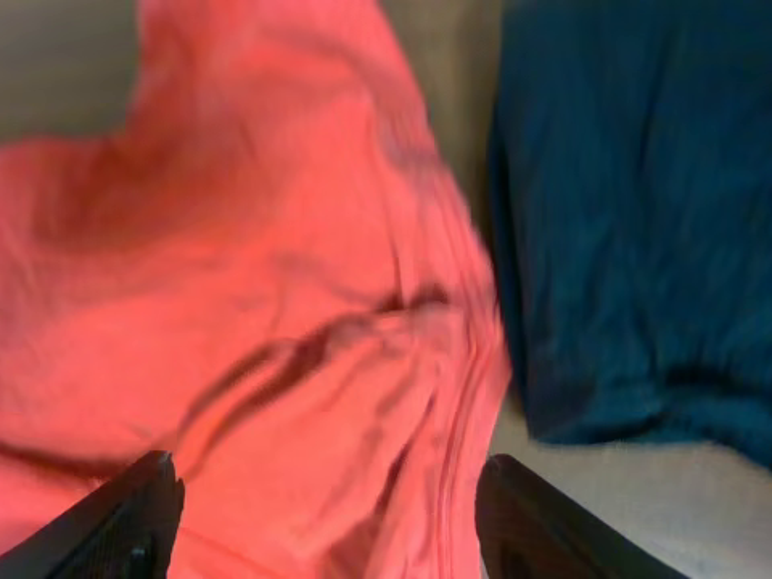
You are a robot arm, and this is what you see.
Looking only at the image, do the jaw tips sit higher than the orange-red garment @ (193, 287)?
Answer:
No.
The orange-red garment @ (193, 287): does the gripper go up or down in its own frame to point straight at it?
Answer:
Down.
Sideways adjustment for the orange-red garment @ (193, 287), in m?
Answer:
0.090 meters left.
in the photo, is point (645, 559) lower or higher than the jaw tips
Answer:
Lower.
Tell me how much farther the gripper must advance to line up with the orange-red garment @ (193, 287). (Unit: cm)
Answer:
24.4 centimeters.
